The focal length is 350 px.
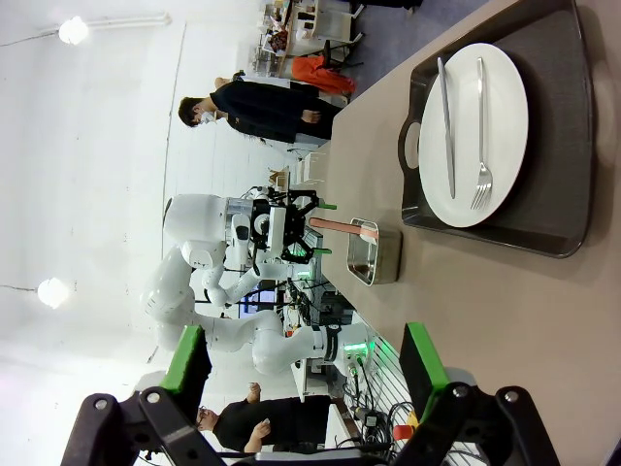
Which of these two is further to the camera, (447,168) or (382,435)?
(382,435)

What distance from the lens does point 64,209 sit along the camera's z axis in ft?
12.461

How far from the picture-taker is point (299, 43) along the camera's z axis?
3.707 m

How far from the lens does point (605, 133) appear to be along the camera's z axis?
0.237 m

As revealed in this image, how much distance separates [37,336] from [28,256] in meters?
1.087

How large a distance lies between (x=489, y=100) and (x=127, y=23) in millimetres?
5017

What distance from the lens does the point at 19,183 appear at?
3.530 metres

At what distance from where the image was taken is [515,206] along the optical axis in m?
0.367

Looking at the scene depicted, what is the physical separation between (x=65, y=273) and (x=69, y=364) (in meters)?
1.229

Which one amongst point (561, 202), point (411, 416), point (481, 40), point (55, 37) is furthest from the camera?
point (55, 37)

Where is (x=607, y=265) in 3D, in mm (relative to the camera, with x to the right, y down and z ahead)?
(270, 23, 238)

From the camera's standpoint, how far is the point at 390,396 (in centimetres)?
97.6

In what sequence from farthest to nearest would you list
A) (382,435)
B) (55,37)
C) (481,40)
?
(55,37) > (382,435) > (481,40)

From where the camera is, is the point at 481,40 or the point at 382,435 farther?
the point at 382,435

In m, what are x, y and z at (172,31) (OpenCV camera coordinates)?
(-1.852, -2.776, 3.849)

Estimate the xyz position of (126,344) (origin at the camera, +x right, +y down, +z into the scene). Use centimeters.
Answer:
(-247.3, 138.6, 412.3)

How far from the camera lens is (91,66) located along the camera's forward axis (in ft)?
11.927

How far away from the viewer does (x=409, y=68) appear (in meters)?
0.660

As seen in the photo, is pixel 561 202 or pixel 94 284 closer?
pixel 561 202

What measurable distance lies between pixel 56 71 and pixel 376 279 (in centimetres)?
514.9

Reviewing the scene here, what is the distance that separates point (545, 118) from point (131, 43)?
4.995 metres

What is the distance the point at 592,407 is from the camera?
0.742 feet

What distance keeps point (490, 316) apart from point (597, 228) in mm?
191
